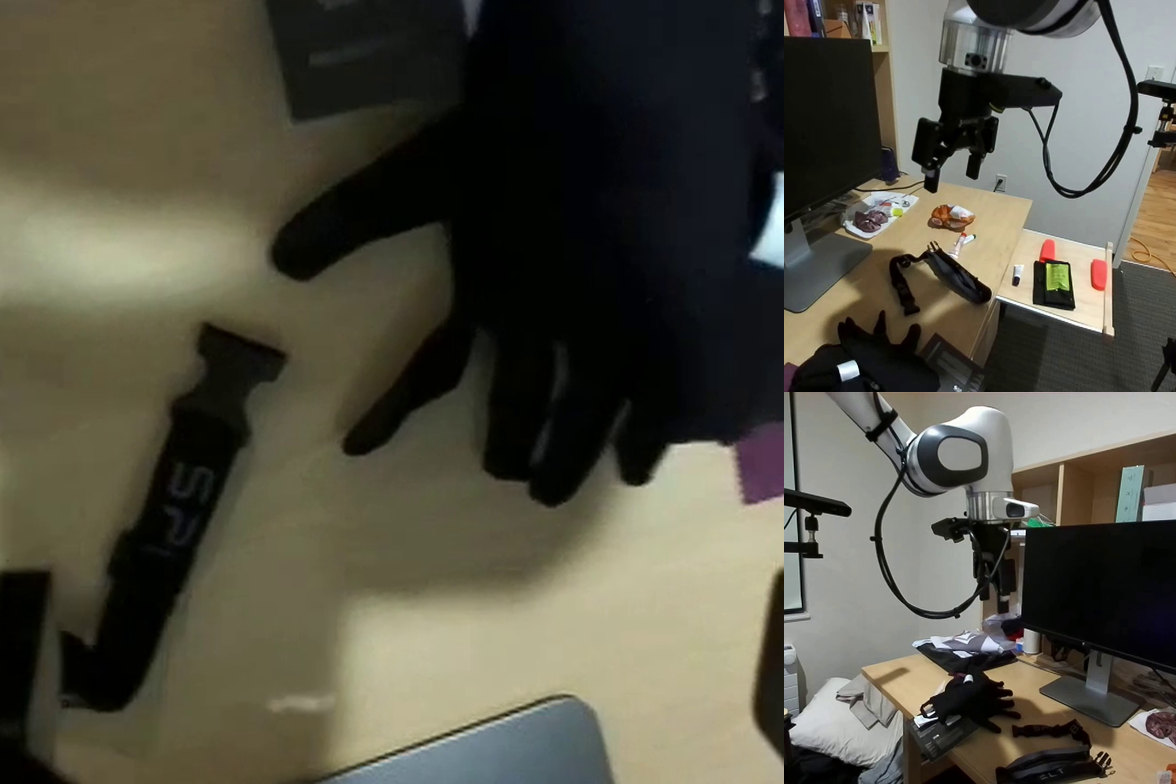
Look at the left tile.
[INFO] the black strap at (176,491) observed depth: 487 millimetres
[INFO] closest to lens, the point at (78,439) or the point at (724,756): the point at (78,439)
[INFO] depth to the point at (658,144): 430 millimetres
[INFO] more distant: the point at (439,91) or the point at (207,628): the point at (207,628)
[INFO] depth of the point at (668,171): 432 millimetres
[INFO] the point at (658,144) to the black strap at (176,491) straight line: 204 millimetres
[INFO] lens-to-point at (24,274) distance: 454 millimetres
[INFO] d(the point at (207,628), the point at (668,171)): 249 millimetres
